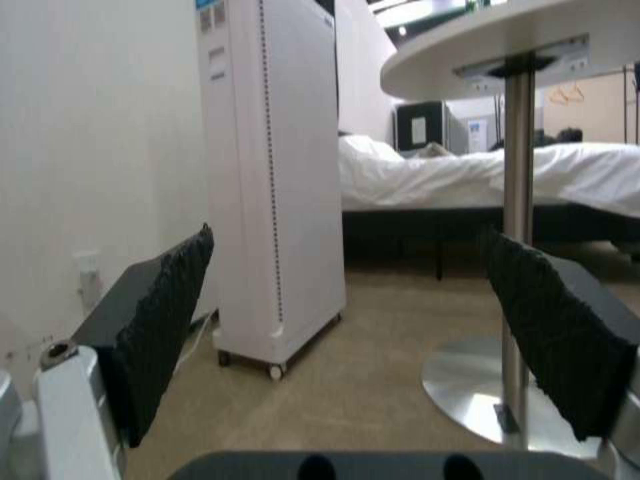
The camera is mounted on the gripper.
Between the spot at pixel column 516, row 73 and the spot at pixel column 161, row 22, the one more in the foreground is the spot at pixel column 516, row 73.
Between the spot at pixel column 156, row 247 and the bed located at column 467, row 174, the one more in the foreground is the spot at pixel column 156, row 247.
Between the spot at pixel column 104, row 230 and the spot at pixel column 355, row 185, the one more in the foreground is the spot at pixel column 104, row 230.
